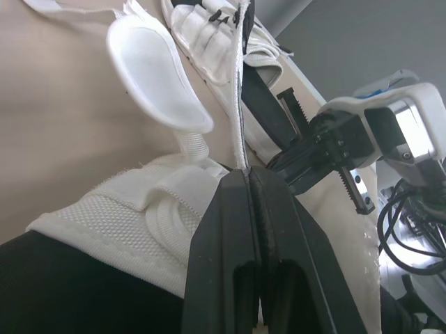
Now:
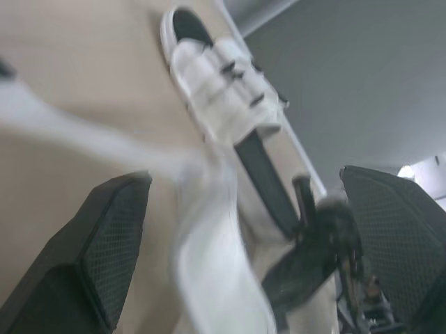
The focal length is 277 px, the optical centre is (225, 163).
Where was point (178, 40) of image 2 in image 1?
[174, 6]
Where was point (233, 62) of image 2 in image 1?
[220, 11]
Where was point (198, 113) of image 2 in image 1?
[197, 61]
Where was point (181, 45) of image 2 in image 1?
[176, 8]
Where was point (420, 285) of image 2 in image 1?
on the gripper
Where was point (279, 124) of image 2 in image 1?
[276, 64]
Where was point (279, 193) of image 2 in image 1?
[280, 121]
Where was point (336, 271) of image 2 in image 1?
[330, 168]
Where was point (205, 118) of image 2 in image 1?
[203, 65]
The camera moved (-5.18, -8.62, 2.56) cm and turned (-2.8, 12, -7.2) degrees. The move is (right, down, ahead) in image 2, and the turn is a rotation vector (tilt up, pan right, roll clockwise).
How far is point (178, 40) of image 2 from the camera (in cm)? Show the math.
In image 1: (174, 6)
Lens distortion: small
Corrected for the turn = (174, 6) rotated by (2.8, -12, 7.2) degrees = (132, -32)
Shift in y = -32 - 40 = -72 px
Pixels from centre = -32 - 163 = -195 px
Depth = (focal length × move down - pixels from centre × move ahead) / shift = (277 × (-8.62) - (-195) × 2.56) / (-72) = (-2387.74 - (-499.2)) / (-72) = -1888.54 / (-72) = 26.2 cm
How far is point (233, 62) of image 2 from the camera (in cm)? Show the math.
In image 1: (220, 11)
Lens distortion: small
Corrected for the turn = (220, 11) rotated by (2.8, -12, 7.2) degrees = (181, -13)
Shift in y = -13 - 62 = -75 px
Pixels from centre = -13 - 163 = -176 px
Depth = (focal length × move down - pixels from centre × move ahead) / shift = (277 × (-8.62) - (-176) × 2.56) / (-75) = (-2387.74 - (-450.56)) / (-75) = -1937.18 / (-75) = 25.8 cm
